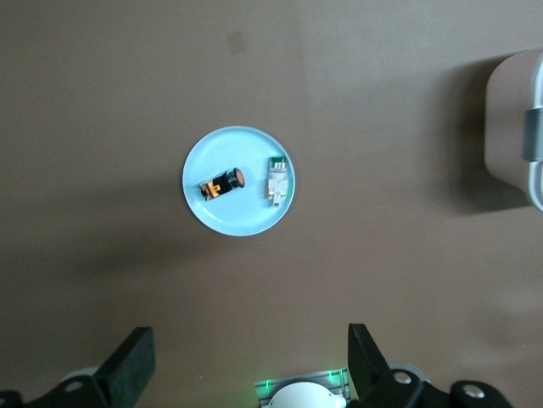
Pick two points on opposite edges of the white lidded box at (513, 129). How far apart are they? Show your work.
Real span ≈ 18.4 cm
Edges: (513, 56), (513, 185)
Span in the image = 185 − 56 = 129 px
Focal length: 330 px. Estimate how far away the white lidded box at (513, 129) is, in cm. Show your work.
Depth = focal length × real span ÷ span in the image = 330 × 18.4 ÷ 129 = 47.1 cm
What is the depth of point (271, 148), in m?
0.540
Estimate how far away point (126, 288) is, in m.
0.613
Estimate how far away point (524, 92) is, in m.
0.411
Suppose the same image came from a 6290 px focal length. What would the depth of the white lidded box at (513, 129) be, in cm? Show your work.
Depth = focal length × real span ÷ span in the image = 6290 × 18.4 ÷ 129 = 897.2 cm
